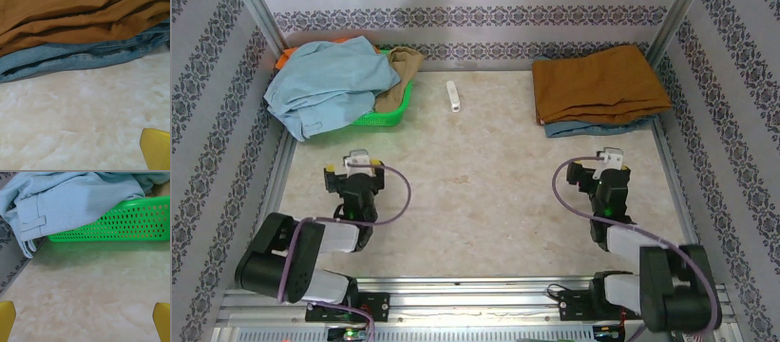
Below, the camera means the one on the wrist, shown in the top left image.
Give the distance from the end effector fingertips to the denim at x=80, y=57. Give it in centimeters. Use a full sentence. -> Measured at the fingertips, my distance to the denim at x=80, y=57 is 18.7 cm.
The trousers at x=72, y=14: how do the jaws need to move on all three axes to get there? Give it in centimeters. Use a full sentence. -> The end effector reaches the trousers at x=72, y=14 with its fingertips after moving 1.3 cm to the right, 5.7 cm up and 20.3 cm forward.
